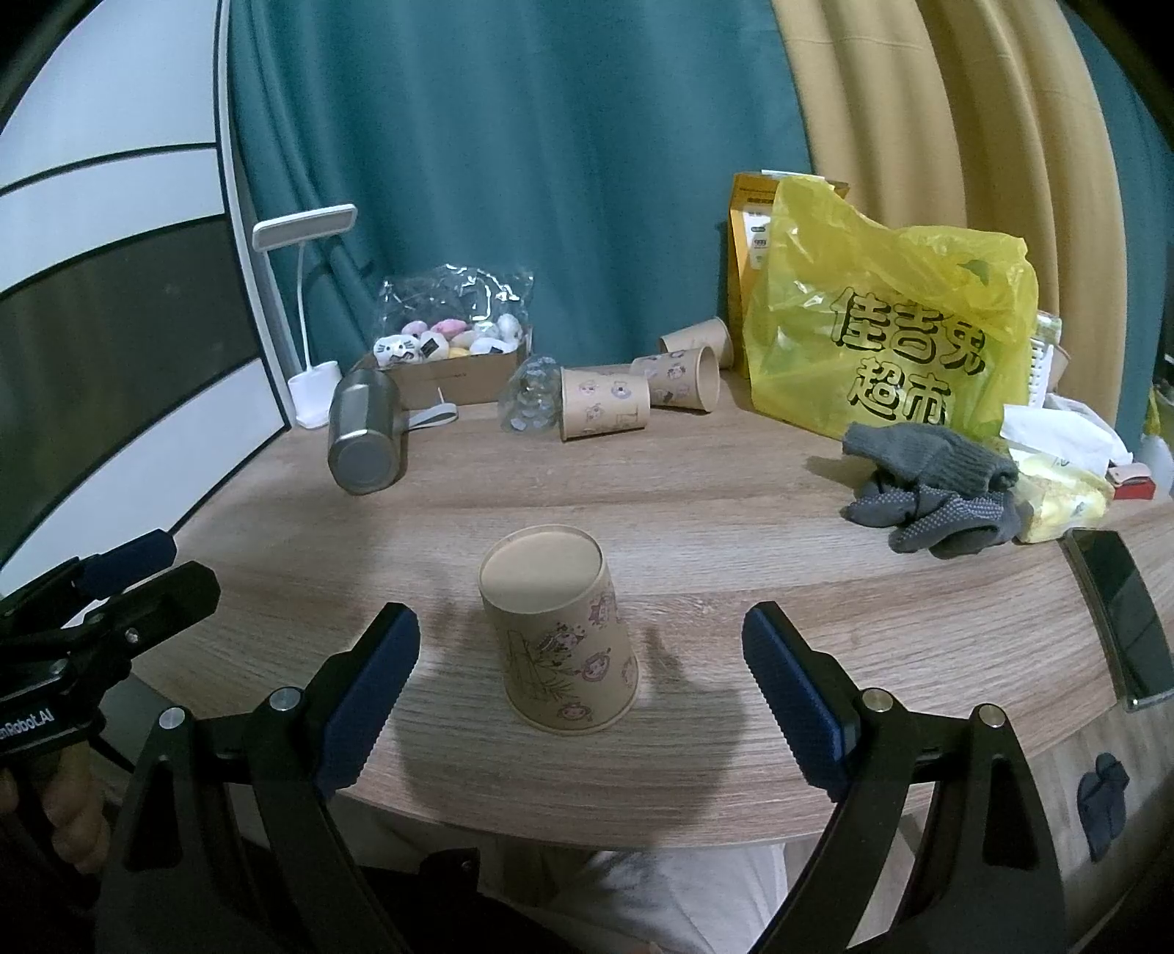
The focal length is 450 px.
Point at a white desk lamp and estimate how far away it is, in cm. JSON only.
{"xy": [315, 394], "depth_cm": 60.1}
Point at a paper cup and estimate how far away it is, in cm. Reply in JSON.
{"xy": [560, 630], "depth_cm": 16.1}
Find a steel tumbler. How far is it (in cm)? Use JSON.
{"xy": [364, 430], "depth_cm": 37.5}
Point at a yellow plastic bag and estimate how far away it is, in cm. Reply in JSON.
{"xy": [896, 323], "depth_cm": 32.3}
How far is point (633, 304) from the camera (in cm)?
58.9
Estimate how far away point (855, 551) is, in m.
0.258
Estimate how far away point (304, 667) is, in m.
0.231
